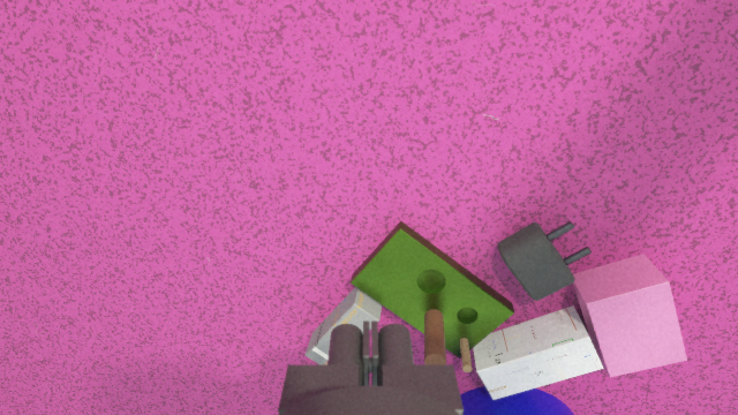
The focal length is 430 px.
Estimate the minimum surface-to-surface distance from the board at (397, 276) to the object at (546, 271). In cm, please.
1.7 cm.
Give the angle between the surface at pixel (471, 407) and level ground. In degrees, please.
82°.
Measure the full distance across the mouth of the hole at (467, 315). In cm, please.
1.3 cm.
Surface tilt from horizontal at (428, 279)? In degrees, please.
0°.
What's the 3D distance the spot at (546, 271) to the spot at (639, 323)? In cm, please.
5.8 cm.
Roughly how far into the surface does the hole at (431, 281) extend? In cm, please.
0.4 cm.
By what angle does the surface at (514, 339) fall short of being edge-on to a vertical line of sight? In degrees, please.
0°.
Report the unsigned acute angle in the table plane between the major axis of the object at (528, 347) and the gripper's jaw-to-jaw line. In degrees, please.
29°.
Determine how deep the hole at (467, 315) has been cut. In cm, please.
0.5 cm.
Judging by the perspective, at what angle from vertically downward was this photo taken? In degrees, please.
25°.
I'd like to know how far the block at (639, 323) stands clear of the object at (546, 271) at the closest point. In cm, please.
0.7 cm.
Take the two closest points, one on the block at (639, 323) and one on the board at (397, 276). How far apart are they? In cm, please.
3.8 cm.
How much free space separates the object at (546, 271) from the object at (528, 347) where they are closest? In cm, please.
2.5 cm.
